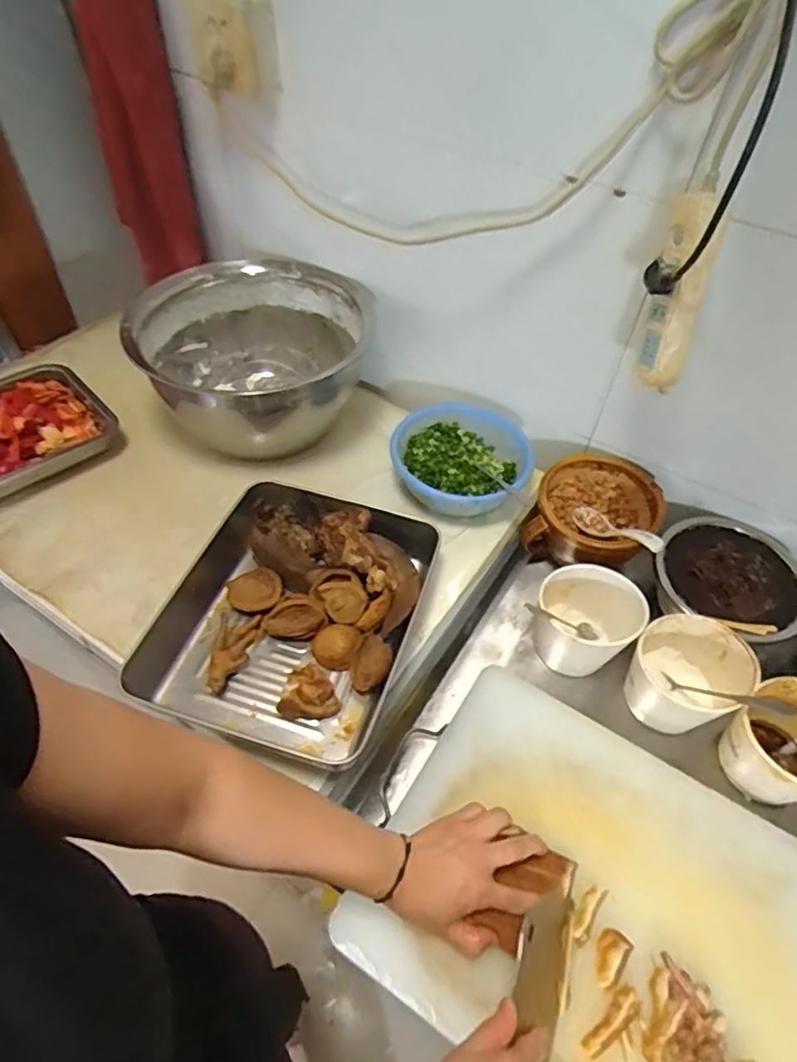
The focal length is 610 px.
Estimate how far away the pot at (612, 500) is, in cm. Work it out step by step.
Endpoints: (525, 517), (665, 517)
Real size ≈ 18.4 cm
Size in pixels = 665 − 525 = 140 px
Depth = focal length × real size ÷ size in pixels = 610 × 18.4 ÷ 140 = 80.2 cm
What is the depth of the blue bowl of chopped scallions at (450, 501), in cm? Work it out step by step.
Endpoints: (390, 460), (534, 460)
Real size ≈ 19.5 cm
Size in pixels = 534 − 390 = 144 px
Depth = focal length × real size ÷ size in pixels = 610 × 19.5 ÷ 144 = 82.6 cm
